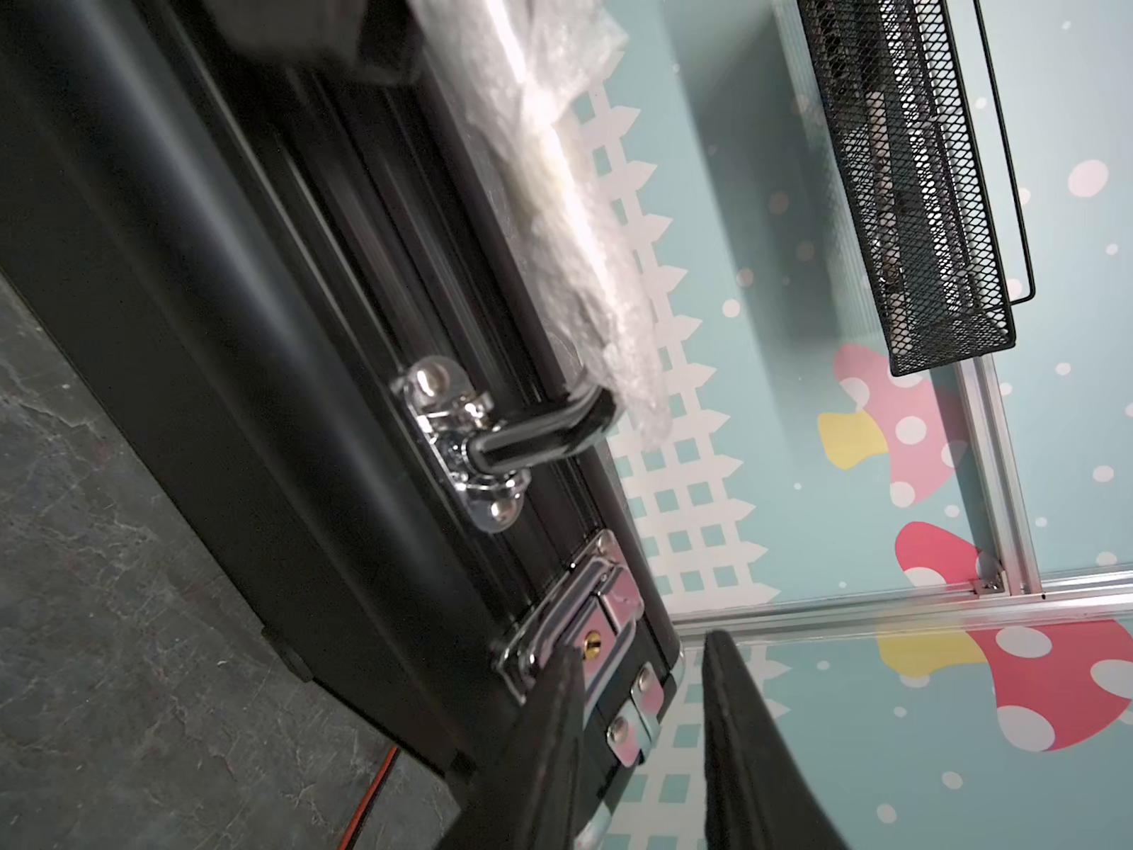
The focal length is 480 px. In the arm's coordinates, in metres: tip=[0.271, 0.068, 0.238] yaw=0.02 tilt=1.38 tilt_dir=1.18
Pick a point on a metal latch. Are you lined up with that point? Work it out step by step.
Metal latch: pixel (483, 450)
Where the gripper would land if it went straight down: (72, 731)
Offset right in the image ≈ -0.037 m (measured in the arm's xy plane; from this camera angle, the point appears right of the landing spot)
Offset up in the image ≈ 0.035 m
Image right, in the arm's axes = (cos(yaw), sin(yaw)) = (cos(0.02), sin(0.02)) = (1.000, 0.020)
Image up, in the arm's axes = (-sin(yaw), cos(yaw)) = (-0.020, 1.000)
Move = offset right × image right + offset up × image up = -0.037 × (1.000, 0.020) + 0.035 × (-0.020, 1.000) = (-0.038, 0.034) m
Target = tip + move = (0.271, 0.068) + (-0.038, 0.034) = (0.233, 0.102) m
Distance to move = √((-0.038)² + 0.034²) = 0.051 m
Lined up (within 0.02 m)? 0.051 ≥ 0.02, so no
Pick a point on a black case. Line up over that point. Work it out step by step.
Black case: pixel (232, 219)
Where the gripper would land if it went straight down: (72, 731)
Offset right in the image ≈ -0.086 m (measured in the arm's xy plane; from this camera angle, the point appears right of the landing spot)
Offset up in the image ≈ 0.053 m
Image right, in the arm's axes = (cos(yaw), sin(yaw)) = (cos(0.02), sin(0.02)) = (1.000, 0.020)
Image up, in the arm's axes = (-sin(yaw), cos(yaw)) = (-0.020, 1.000)
Move = offset right × image right + offset up × image up = -0.086 × (1.000, 0.020) + 0.053 × (-0.020, 1.000) = (-0.087, 0.051) m
Target = tip + move = (0.271, 0.068) + (-0.087, 0.051) = (0.184, 0.119) m
Distance to move = √((-0.087)² + 0.051²) = 0.101 m
Already lined up (within 0.02 m)? 0.101 ≥ 0.02, so no
